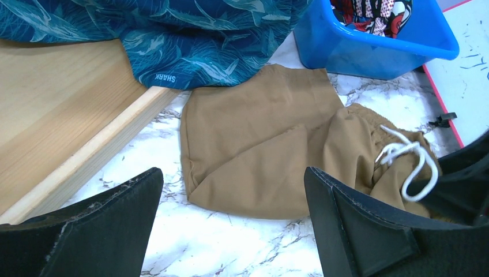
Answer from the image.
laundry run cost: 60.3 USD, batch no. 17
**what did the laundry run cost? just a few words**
60.3 USD

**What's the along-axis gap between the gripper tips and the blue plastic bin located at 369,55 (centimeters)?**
32.1

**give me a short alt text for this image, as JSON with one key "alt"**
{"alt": "Wrist camera view of black gripper fingers over a marbled surface with cloth items and containers"}

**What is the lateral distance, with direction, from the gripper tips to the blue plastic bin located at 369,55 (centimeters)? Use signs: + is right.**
+23.0

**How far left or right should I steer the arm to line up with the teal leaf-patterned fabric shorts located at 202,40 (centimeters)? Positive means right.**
-5.3

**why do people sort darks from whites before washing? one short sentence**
Dye from dark clothes can bleed and stain the whites.

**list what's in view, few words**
brown cloth, teal leaf-print fabric, wooden tray, blue bin, white cord, black grippers

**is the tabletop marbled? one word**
Yes

